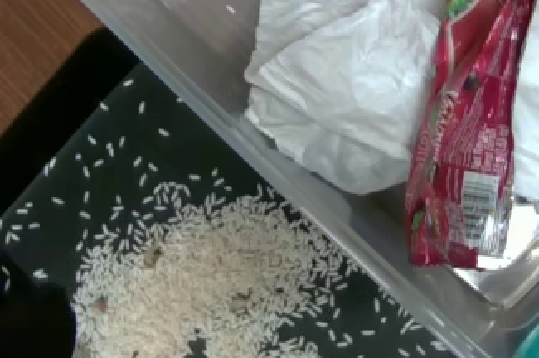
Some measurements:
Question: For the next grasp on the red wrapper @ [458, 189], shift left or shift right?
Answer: Right.

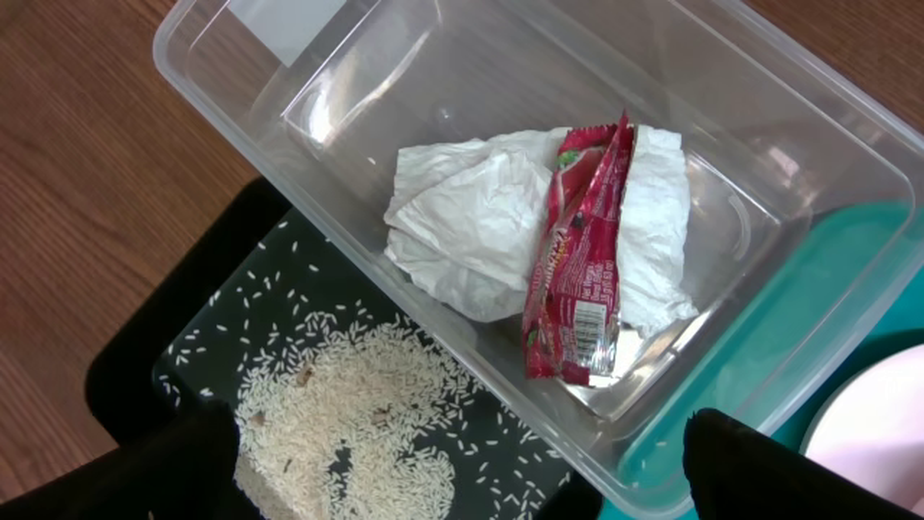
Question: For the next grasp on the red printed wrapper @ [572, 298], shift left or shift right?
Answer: Right.

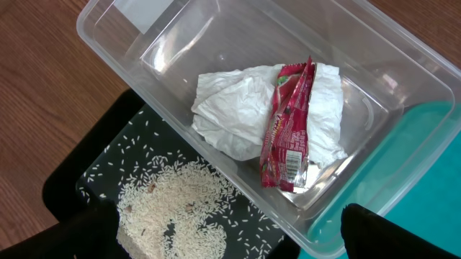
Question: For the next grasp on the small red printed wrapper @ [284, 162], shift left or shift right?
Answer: Right.

